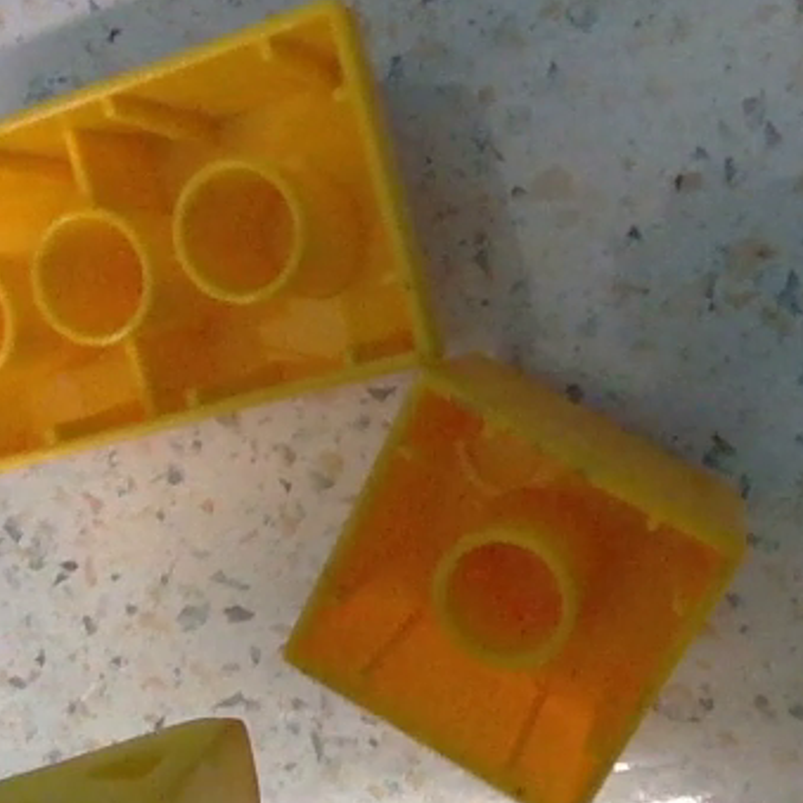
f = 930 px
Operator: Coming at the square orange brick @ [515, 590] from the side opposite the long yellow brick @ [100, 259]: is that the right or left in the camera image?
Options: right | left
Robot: right
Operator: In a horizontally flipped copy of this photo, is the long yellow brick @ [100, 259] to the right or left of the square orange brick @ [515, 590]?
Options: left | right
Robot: right
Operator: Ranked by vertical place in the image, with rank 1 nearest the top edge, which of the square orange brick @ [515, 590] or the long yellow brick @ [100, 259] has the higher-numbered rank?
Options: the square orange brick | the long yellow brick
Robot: the square orange brick
